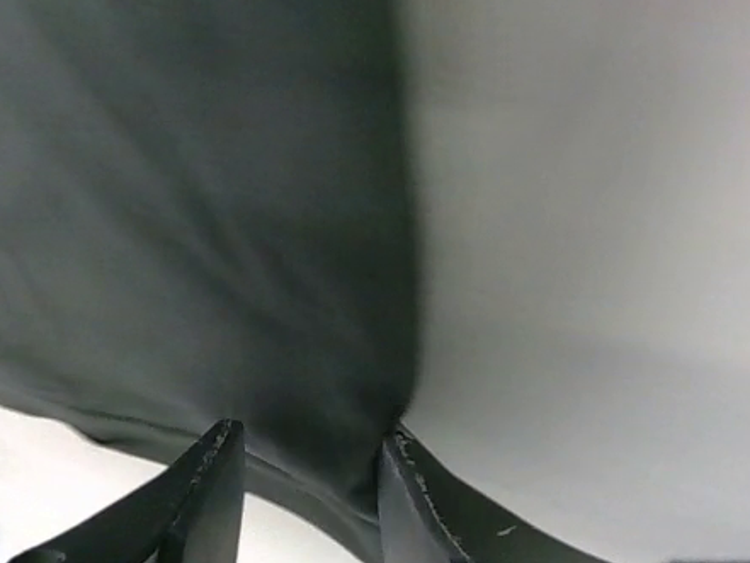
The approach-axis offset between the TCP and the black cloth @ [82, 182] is 2.1 centimetres.
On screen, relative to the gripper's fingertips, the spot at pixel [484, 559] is lower.
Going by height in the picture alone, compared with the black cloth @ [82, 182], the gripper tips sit lower.
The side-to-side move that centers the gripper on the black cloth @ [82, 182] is 4.2 centimetres left.
